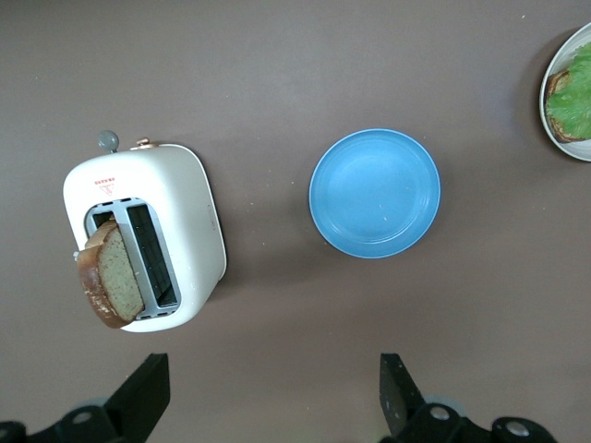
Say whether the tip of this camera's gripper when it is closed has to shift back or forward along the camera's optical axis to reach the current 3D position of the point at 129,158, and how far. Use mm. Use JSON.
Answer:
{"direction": "forward", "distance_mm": 233}

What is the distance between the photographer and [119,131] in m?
0.539

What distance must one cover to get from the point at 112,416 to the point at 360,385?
0.613 metres

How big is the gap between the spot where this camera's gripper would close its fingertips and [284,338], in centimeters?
48.3

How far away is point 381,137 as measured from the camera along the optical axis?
52.5 cm

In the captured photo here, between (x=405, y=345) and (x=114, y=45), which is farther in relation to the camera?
(x=405, y=345)

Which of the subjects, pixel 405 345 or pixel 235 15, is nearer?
pixel 235 15

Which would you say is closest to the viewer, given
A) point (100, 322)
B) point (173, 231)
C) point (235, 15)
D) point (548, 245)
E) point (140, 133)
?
point (173, 231)

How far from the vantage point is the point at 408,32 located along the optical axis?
0.502m

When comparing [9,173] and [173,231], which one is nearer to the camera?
[173,231]

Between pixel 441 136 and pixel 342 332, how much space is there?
0.362 meters

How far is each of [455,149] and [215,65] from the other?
0.379 metres

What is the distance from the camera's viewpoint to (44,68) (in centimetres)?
51.9

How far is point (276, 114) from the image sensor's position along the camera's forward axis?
53.2cm

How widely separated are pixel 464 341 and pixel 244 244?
1.377 ft

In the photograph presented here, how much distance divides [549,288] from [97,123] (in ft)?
2.550

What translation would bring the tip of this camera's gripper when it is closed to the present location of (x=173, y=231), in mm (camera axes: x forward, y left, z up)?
(250, 135, 55)

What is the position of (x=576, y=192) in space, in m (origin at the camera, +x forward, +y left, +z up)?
(0.558, -0.438, 0.052)

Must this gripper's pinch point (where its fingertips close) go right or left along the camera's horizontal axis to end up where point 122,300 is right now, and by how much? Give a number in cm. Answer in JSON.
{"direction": "left", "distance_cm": 18.3}

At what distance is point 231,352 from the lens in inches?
25.04

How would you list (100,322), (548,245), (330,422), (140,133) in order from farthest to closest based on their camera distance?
(330,422), (100,322), (548,245), (140,133)

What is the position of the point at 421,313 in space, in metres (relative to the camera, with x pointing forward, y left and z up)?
(0.613, -0.211, -0.151)

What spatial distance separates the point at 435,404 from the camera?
10.9cm

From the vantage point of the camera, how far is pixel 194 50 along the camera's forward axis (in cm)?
51.1

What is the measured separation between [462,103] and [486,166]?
10.4 centimetres

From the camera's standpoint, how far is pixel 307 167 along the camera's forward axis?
1.811 feet

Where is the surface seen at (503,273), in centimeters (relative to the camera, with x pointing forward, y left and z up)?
(59.3, -34.3, -8.1)
